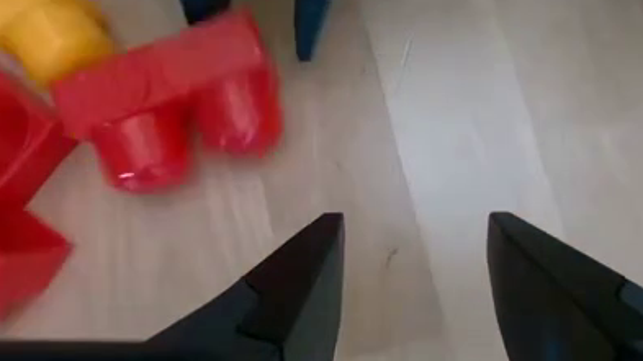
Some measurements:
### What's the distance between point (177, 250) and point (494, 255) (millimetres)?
117 millimetres

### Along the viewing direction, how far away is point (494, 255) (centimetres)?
10.0 centimetres

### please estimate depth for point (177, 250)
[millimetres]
184 millimetres

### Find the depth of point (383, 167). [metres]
0.181 metres

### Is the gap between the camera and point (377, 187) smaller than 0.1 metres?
no

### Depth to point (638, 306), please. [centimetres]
6.5 centimetres

